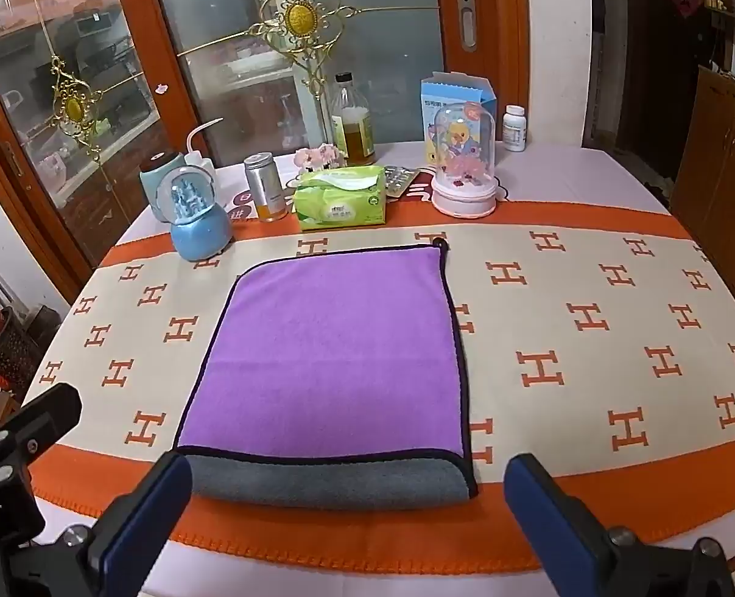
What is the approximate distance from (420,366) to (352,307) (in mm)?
115

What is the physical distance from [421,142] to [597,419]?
2.329 ft

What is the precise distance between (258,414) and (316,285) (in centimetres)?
18.7

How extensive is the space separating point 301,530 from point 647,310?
489 millimetres

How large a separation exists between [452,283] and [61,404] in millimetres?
426

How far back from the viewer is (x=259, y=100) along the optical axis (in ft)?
2.602

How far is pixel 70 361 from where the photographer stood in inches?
17.43

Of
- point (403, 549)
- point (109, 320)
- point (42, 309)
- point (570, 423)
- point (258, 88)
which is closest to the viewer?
point (403, 549)

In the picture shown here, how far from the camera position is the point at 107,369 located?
42.3 cm

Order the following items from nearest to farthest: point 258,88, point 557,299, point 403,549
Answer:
point 403,549 → point 557,299 → point 258,88

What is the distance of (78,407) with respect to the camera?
114 millimetres

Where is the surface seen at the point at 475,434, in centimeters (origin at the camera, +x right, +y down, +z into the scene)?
(10.1, 12.3, 31.7)

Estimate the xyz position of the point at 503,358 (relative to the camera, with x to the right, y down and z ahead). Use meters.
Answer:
(0.145, 0.061, 0.373)

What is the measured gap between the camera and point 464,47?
0.675 metres

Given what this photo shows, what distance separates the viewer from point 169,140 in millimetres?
809

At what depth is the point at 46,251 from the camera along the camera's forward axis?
39.49 inches

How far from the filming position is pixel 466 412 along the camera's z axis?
32.9 cm

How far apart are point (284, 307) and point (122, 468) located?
0.277 meters

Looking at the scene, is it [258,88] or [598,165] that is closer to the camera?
[598,165]

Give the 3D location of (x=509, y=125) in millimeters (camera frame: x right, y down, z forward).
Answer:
(313, -387, 716)

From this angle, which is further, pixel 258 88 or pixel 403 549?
pixel 258 88

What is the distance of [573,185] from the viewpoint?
63.1 cm

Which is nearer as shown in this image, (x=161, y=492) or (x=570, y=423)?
(x=161, y=492)
